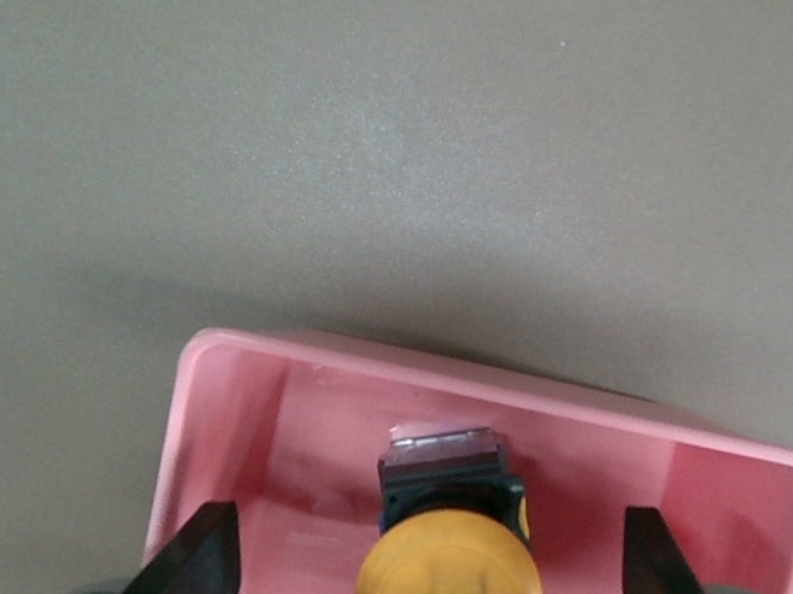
Input: L/R offset to the yellow button from the tips?
Output: Roughly 4 mm to the right.
